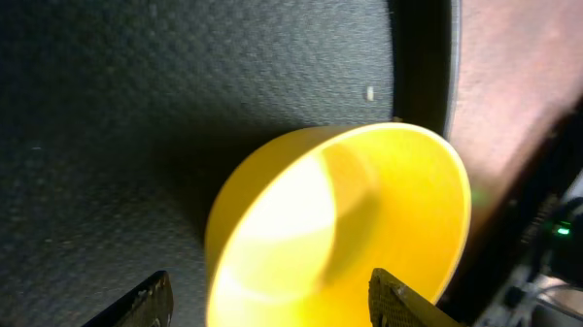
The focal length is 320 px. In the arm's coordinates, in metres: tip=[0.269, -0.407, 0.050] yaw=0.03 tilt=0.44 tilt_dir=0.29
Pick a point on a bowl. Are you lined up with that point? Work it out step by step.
Bowl: at (340, 233)
Going straight down, the gripper lands at: (221, 213)
Offset right in the picture ~ 0.068 m
Offset up in the picture ~ -0.027 m
Picture right, in the arm's axes = (cos(yaw), sin(yaw)) = (cos(0.03), sin(0.03)) = (1.000, 0.030)
Picture up, in the arm's axes = (-sin(yaw), cos(yaw)) = (-0.030, 1.000)
Move = offset right * picture right + offset up * picture up = 0.068 * (1.000, 0.030) + (-0.027) * (-0.030, 1.000) = (0.069, -0.025) m
Target = tip + move = (0.269, -0.407) + (0.069, -0.025) = (0.338, -0.432) m
Distance to move = sqrt(0.069**2 + (-0.025)**2) = 0.073 m
Lined up (within 0.02 m)? 0.073 >= 0.02, so no
